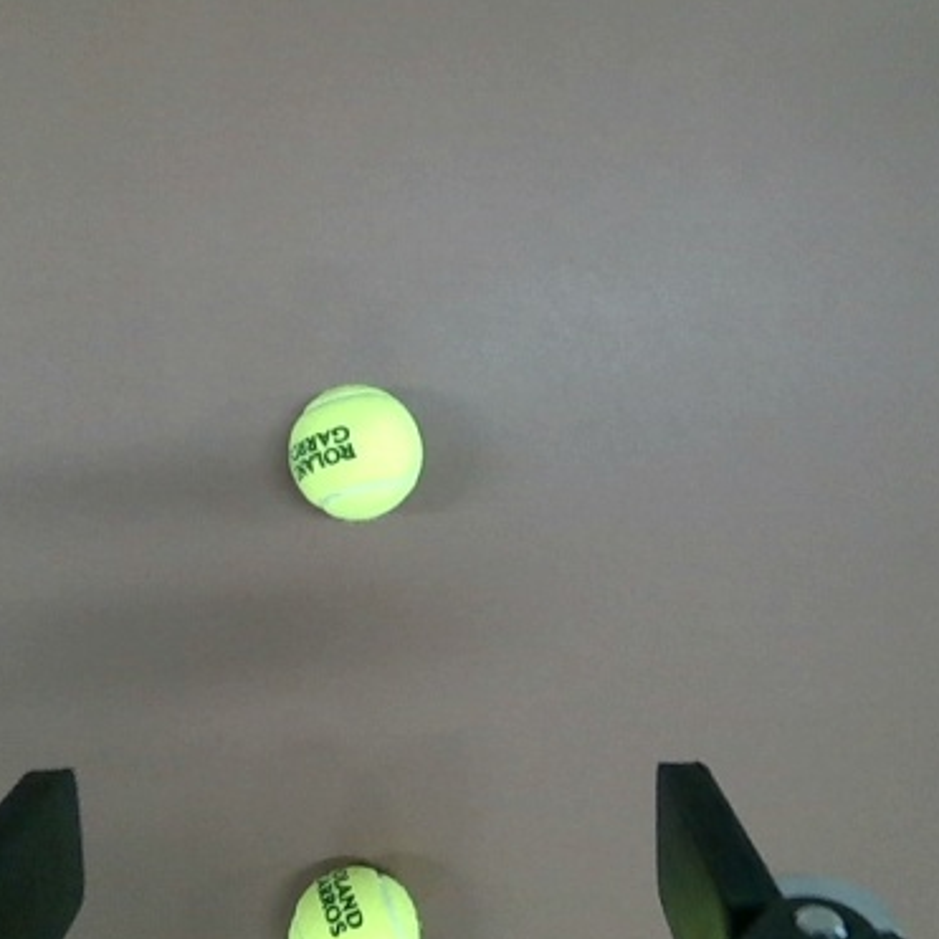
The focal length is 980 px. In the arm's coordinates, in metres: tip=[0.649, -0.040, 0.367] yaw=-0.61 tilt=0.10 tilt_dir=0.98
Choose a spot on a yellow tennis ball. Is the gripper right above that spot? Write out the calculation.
Yellow tennis ball: pixel (358, 935)
Spot straight below the gripper: (409, 522)
Error right in the image ~ -0.028 m
Error up in the image ~ -0.196 m
Image right, in the arm's axes = (cos(yaw), sin(yaw)) = (cos(-0.61), sin(-0.61)) = (0.820, -0.573)
Image up, in the arm's axes = (-sin(yaw), cos(yaw)) = (0.573, 0.820)
Move = error right * image right + error up * image up = -0.028 * (0.820, -0.573) + (-0.196) * (0.573, 0.820) = (-0.135, -0.145) m
New position = tip + move = (0.649, -0.040) + (-0.135, -0.145) = (0.514, -0.185) m
Length of the move = sqrt((-0.135)**2 + (-0.145)**2) = 0.198 m
Lined up (within 0.02 m)? 0.198 >= 0.02, so no
